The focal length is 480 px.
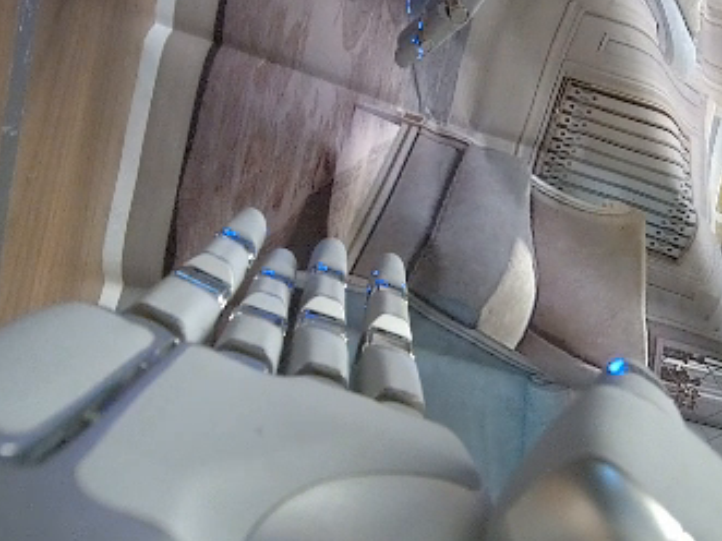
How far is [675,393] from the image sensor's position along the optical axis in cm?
55.5

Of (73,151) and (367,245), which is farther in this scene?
(367,245)

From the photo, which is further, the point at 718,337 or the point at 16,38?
the point at 718,337

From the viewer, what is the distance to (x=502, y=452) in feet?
1.86

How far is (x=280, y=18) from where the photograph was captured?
0.48 meters

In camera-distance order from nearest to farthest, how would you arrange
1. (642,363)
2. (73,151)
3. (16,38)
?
(16,38) → (73,151) → (642,363)

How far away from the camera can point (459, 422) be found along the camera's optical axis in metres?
0.56

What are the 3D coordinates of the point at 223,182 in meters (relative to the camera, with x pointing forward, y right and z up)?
(0.469, -0.129, 0.078)

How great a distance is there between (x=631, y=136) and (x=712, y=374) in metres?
0.29

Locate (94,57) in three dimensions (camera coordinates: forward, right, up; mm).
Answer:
(368, -195, 145)

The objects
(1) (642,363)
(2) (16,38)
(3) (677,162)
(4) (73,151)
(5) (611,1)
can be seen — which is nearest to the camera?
(2) (16,38)

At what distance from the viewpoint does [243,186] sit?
47.0cm

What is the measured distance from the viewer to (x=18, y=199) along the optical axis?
0.31 m

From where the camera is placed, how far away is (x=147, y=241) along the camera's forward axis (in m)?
0.47

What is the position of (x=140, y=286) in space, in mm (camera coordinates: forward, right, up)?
(487, -213, -14)

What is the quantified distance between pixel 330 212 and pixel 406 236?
0.08m

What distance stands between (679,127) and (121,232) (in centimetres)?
57.6

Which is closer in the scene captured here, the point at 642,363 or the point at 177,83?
the point at 177,83

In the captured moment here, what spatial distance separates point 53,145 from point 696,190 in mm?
610

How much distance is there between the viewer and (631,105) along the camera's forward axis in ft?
1.55

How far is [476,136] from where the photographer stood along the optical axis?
0.52 meters

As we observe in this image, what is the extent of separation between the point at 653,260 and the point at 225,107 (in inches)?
18.96
